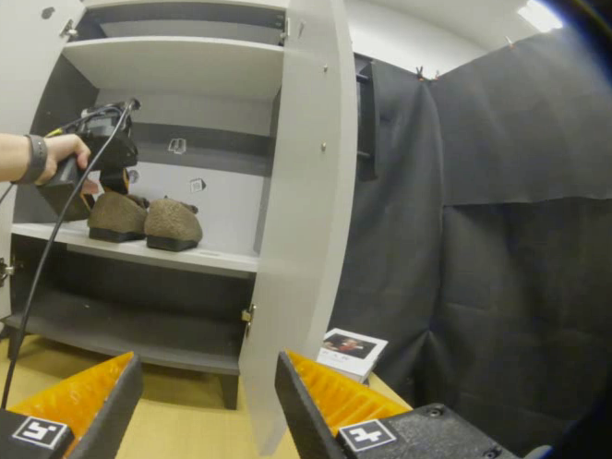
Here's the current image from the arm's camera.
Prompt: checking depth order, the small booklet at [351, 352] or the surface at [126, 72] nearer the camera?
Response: the surface at [126, 72]

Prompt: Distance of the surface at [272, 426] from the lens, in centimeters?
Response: about 21.9 centimeters

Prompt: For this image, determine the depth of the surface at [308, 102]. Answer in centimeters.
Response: about 31.4 centimeters

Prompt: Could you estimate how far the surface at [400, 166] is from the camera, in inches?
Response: about 44.5 inches

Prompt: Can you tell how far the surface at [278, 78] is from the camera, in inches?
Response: about 22.9 inches

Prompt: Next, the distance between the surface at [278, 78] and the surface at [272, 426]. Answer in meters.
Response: about 0.689 meters

